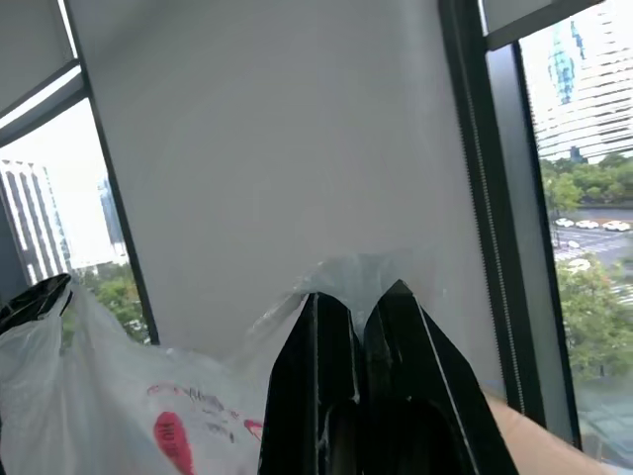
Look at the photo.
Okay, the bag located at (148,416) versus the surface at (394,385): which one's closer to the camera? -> The closer one is the surface at (394,385).
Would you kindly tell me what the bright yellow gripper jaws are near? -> The jaws are black, near thin plastic.
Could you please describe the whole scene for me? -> Dark gripper jaws reach up from the bottom of the view beside a thin, whitish plastic bag with red markings. Behind them are a plain pale grey surface and dark-framed windows. Trees, tall buildings and some parked cars can be seen outside.
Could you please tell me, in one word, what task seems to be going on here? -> Bagging
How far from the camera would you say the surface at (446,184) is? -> It's about 31.6 inches away.
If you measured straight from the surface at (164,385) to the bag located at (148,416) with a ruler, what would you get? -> Estimated: 0.7 inches.
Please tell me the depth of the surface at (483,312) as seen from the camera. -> Maybe 31.9 inches.
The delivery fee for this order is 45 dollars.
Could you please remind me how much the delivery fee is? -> The delivery fee is 45 dollars.
